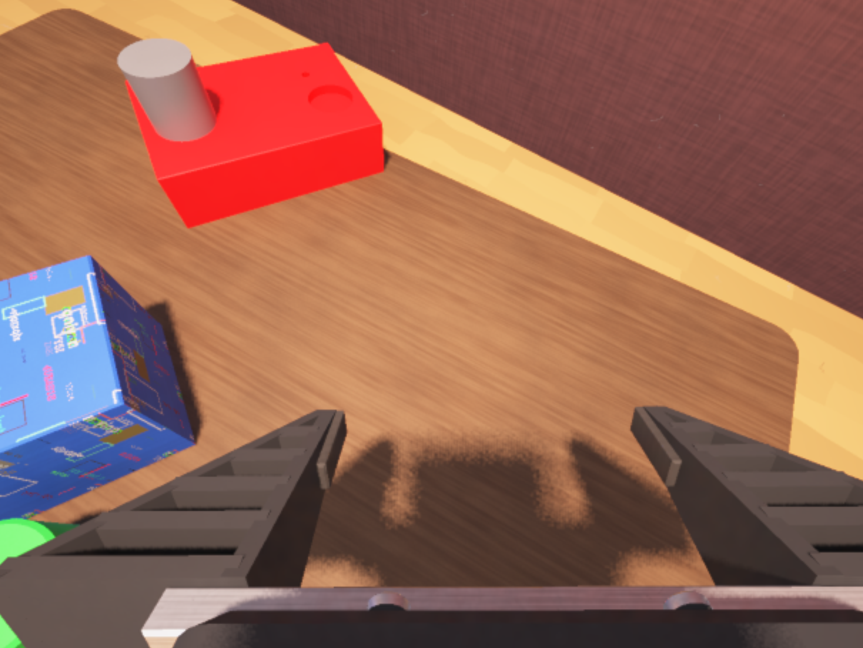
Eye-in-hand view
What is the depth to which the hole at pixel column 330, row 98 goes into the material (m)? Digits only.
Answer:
0.005
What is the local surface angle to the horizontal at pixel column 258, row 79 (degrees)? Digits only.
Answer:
0
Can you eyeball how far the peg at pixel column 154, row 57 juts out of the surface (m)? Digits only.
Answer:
0.033
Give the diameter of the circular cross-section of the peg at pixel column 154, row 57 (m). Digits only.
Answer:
0.032
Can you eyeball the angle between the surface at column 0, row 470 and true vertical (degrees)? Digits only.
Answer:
0
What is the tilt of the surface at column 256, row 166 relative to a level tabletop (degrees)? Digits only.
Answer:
90
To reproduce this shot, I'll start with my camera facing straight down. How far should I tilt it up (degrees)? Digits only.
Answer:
30
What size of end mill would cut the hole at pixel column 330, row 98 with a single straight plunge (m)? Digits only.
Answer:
0.026
